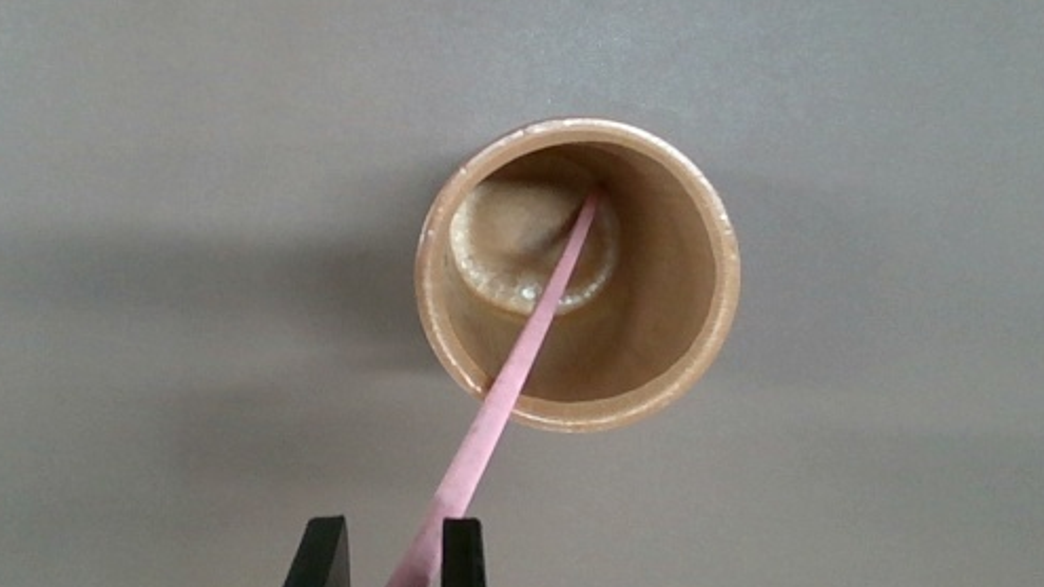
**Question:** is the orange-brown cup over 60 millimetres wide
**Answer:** Yes.

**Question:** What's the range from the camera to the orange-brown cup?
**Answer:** 259 millimetres.

